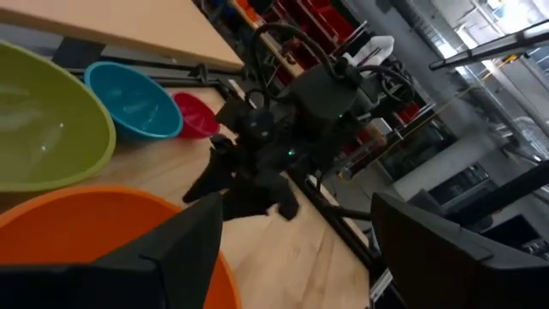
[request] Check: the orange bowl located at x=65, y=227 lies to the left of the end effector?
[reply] yes
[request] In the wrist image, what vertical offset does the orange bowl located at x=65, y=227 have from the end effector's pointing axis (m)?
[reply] down: 0.081 meters
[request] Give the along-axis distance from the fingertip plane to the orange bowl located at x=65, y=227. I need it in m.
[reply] 0.103 meters
